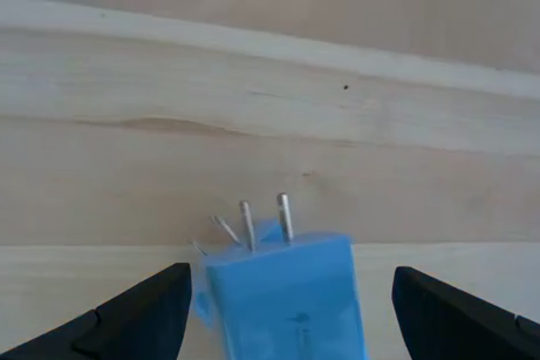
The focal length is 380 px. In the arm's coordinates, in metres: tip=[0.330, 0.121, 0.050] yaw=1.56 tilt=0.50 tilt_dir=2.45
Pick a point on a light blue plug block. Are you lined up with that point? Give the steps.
Light blue plug block: pixel (293, 341)
Spot straight below the gripper: (288, 280)
Gap right in the image: about 0.001 m
Gap up in the image: about -0.018 m
Image right, in the arm's axes = (cos(yaw), sin(yaw)) = (cos(1.56), sin(1.56)) = (0.011, 1.000)
Image up, in the arm's axes = (-sin(yaw), cos(yaw)) = (-1.000, 0.011)
Move = gap right * image right + gap up * image up = 0.001 * (0.011, 1.000) + (-0.018) * (-1.000, 0.011) = (0.018, 0.001) m
Target = tip + move = (0.330, 0.121) + (0.018, 0.001) = (0.348, 0.122) m
Distance to move = sqrt(0.018^2 + 0.001^2) = 0.018 m
Lined up (within 0.02 m)? 0.018 < 0.02, so yes
